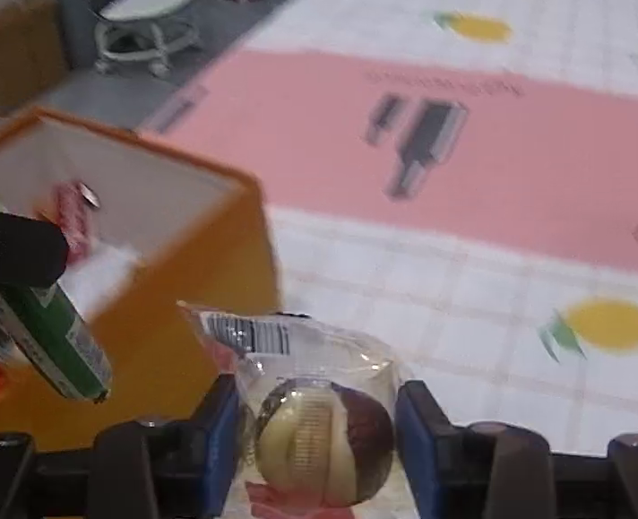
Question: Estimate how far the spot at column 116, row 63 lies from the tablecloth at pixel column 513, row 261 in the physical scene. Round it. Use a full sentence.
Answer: The Euclidean distance from the tablecloth at pixel column 513, row 261 to the spot at column 116, row 63 measures 1.60 m.

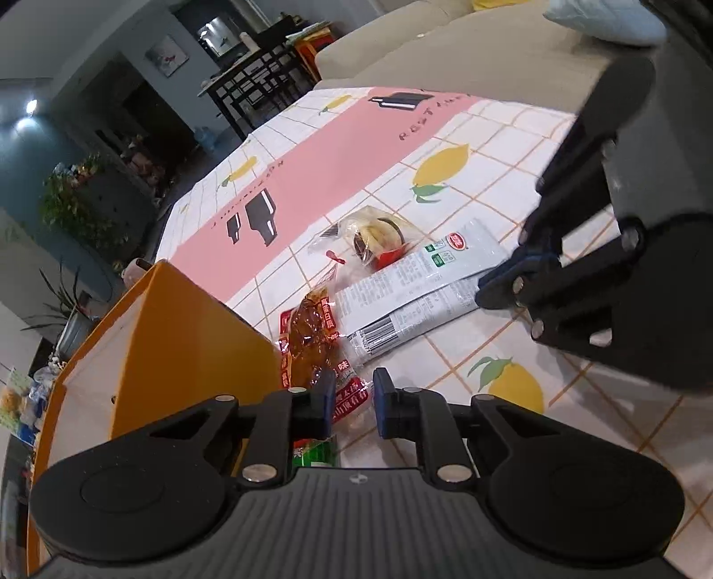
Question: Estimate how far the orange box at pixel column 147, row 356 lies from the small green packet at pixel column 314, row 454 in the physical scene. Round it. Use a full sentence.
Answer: The Euclidean distance from the small green packet at pixel column 314, row 454 to the orange box at pixel column 147, row 356 measures 0.10 m.

